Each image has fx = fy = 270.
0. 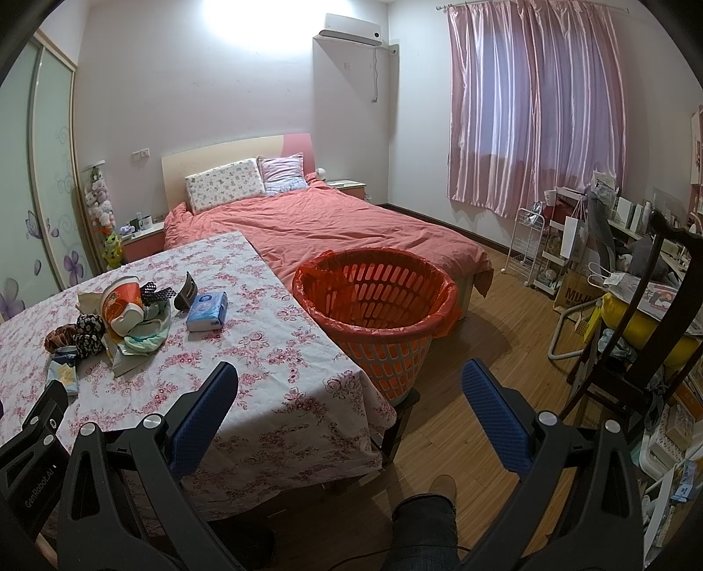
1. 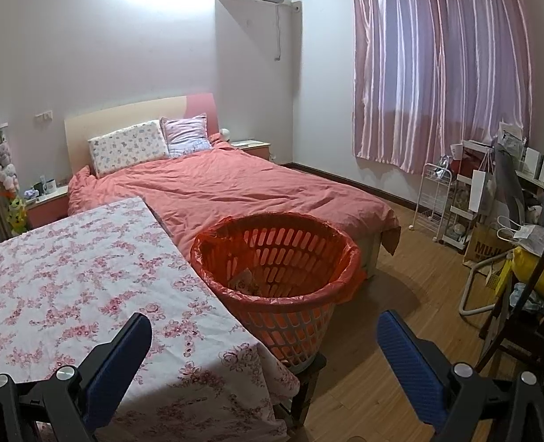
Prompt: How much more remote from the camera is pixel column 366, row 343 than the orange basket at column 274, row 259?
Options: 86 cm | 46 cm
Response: 46 cm

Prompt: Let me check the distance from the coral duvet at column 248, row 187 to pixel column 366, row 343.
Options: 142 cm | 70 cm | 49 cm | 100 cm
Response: 100 cm

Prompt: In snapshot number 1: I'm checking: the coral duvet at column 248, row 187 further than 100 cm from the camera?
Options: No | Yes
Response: Yes

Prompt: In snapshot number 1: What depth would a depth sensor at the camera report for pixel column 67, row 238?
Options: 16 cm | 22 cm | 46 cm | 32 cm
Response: 46 cm

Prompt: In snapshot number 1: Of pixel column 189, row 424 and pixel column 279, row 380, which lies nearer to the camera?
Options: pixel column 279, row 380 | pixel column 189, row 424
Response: pixel column 189, row 424

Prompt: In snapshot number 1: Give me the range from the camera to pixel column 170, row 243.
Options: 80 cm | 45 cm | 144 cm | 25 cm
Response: 45 cm

